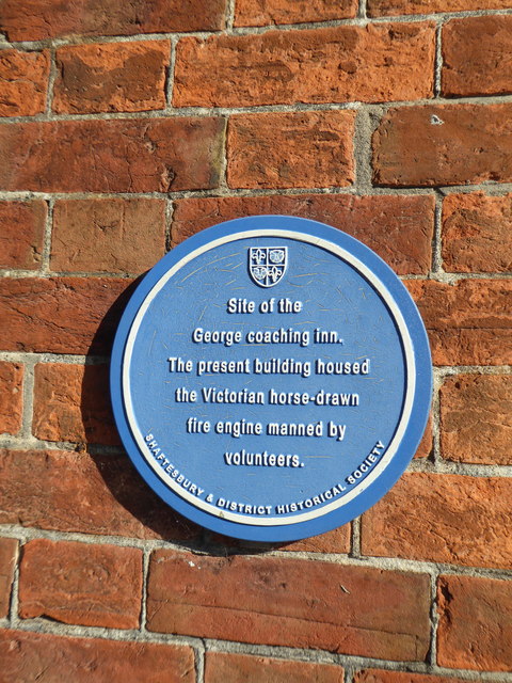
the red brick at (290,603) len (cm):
22.4
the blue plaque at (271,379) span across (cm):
26.1
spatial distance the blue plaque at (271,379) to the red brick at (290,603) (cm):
18.0
